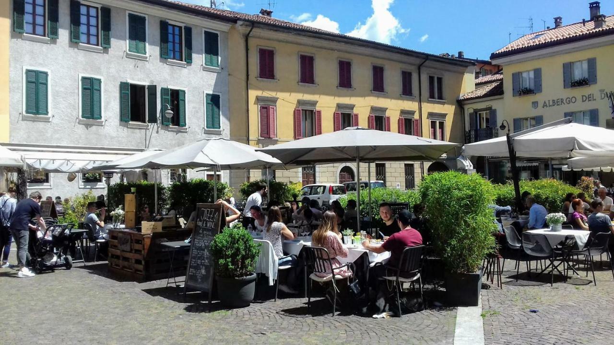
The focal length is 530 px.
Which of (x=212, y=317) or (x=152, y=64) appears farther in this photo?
(x=152, y=64)

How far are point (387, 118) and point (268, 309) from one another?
2526cm

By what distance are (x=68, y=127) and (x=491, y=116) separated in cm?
2491

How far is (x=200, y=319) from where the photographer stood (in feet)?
21.5

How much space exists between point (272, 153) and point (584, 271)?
587 cm

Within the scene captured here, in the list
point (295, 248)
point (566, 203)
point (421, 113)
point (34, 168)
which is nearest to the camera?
point (295, 248)

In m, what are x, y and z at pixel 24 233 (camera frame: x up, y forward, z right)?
(-1.12, 9.69, -5.15)

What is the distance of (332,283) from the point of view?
6941 mm

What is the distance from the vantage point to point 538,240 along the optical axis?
868 centimetres

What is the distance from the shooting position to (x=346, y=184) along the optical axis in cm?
2694

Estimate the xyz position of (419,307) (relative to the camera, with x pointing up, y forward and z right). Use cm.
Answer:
(-173, 680, 144)

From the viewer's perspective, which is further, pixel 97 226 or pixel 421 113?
pixel 421 113

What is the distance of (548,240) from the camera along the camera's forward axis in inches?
333

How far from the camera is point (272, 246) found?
766 cm

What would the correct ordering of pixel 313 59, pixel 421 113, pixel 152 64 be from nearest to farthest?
pixel 152 64 → pixel 313 59 → pixel 421 113

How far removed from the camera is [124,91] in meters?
21.9

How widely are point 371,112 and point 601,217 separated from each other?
21872 mm

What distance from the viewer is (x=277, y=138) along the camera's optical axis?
87.2ft

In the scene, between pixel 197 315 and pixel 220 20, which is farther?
pixel 220 20

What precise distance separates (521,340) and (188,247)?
203 inches

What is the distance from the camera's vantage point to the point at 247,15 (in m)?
28.3

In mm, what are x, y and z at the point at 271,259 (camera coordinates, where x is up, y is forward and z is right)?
(-1226, 7477, -503)

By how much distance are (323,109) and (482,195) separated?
72.3ft
